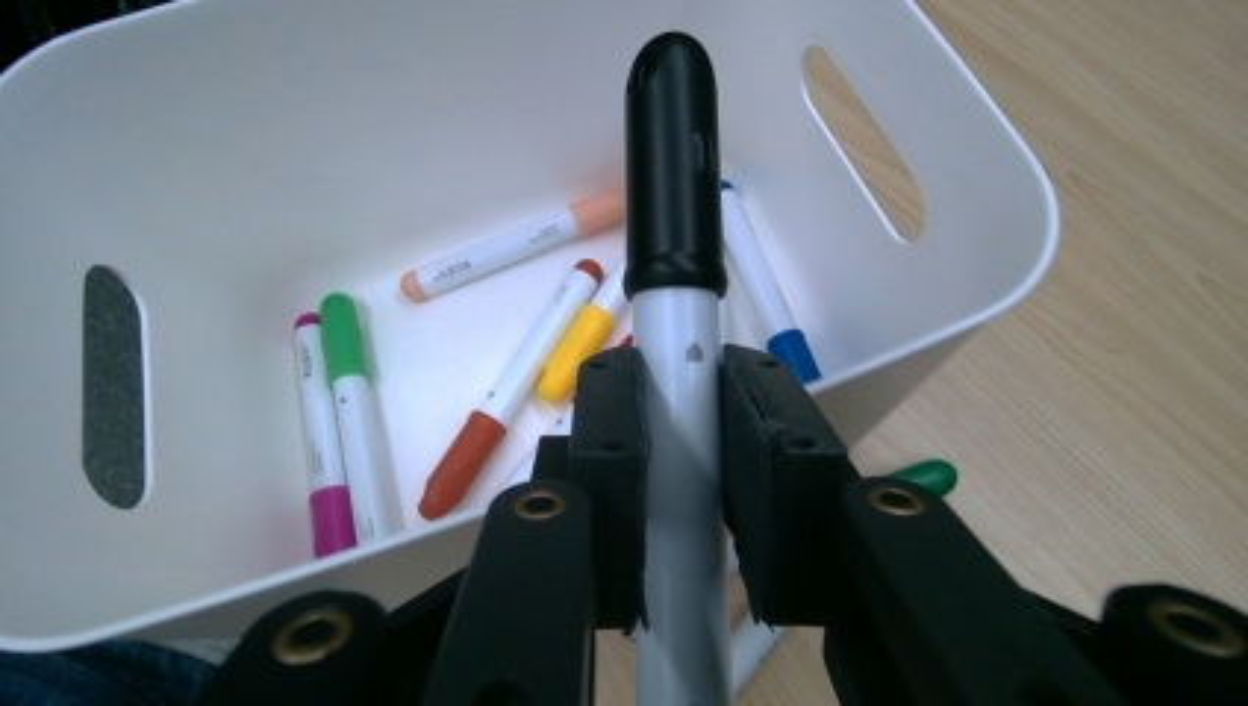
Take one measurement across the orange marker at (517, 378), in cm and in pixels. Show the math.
Physical size ≈ 13.2 cm
Endpoints: (426, 515), (594, 263)
Size in the image = √((594 - 426)² + (515 - 263)²) = 303 px
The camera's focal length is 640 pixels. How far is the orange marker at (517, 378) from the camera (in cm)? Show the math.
Distance = focal length × physical size / size in the image = 640 × 13.2 / 303 = 27.9 cm
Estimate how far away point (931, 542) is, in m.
0.064
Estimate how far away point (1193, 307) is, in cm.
29.2
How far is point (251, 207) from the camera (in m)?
0.259
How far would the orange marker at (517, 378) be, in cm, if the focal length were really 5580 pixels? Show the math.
Distance = focal length × physical size / size in the image = 5580 × 13.2 / 303 = 243.1 cm
